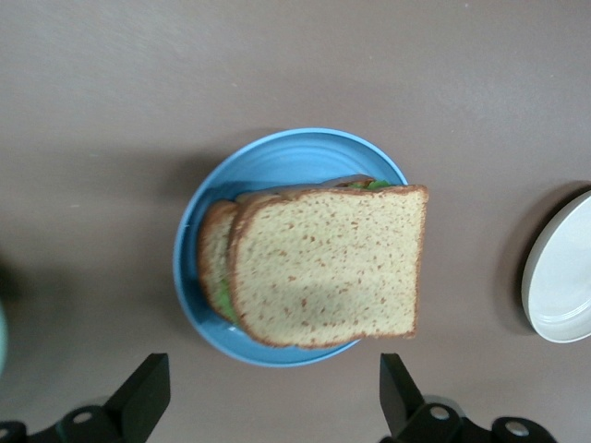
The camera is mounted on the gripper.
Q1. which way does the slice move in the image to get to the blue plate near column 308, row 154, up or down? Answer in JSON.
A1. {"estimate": "up"}

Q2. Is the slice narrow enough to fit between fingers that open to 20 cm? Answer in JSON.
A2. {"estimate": true}

